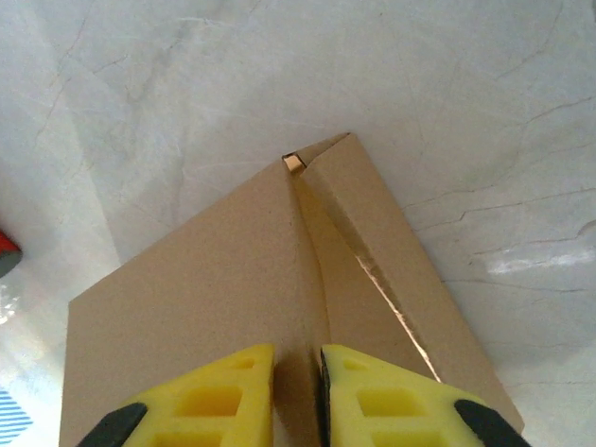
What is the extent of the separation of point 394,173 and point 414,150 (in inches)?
0.44

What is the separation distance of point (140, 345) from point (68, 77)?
0.143 m

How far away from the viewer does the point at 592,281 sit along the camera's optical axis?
0.124 m

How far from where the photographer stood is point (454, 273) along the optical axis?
0.145 metres

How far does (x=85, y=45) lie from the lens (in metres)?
0.174

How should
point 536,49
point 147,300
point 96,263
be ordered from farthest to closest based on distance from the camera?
point 96,263 → point 147,300 → point 536,49

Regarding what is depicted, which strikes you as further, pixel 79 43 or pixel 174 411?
pixel 79 43

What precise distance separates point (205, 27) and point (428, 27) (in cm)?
8.3

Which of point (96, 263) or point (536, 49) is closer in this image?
point (536, 49)

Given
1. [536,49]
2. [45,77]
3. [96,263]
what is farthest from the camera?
[96,263]

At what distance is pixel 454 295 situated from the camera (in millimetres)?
150

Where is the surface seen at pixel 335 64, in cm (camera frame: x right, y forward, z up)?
(1.3, 12.8, 5.5)

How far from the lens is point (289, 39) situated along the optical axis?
0.131 metres

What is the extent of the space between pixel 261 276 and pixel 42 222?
0.822 feet

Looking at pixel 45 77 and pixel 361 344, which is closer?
pixel 361 344

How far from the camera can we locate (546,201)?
4.70 inches

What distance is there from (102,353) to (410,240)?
0.479 feet

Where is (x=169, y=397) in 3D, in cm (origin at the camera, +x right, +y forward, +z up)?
(-2.3, 6.6, -3.1)

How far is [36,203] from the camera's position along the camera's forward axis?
266 millimetres

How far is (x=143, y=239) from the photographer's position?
0.747ft

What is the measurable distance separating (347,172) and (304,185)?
0.015 m

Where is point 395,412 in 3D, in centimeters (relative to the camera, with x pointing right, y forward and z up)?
(1.9, 7.1, -3.6)

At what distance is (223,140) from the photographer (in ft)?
0.539
